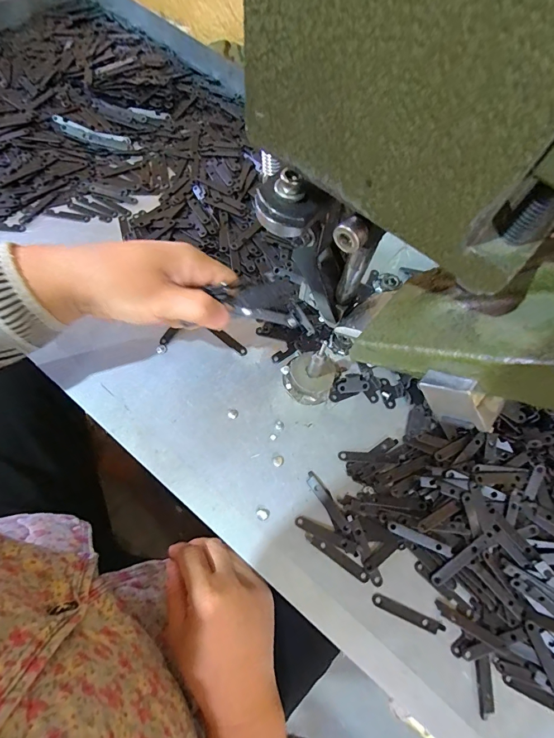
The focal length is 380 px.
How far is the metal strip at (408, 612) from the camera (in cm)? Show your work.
Endpoints: (372, 596), (445, 631)
Real span ≈ 6.0 cm
Apparent span = √((445 - 372)² + (631 - 596)²) = 81 px
Distance from the camera = focal length × real span / apparent span = 380 × 6.0 / 81 = 28.1 cm
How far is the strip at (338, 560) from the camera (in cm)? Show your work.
Endpoints: (308, 533), (368, 580)
Real span ≈ 5.9 cm
Apparent span = √((368 - 308)² + (580 - 533)²) = 76 px
Distance from the camera = focal length × real span / apparent span = 380 × 5.9 / 76 = 29.5 cm
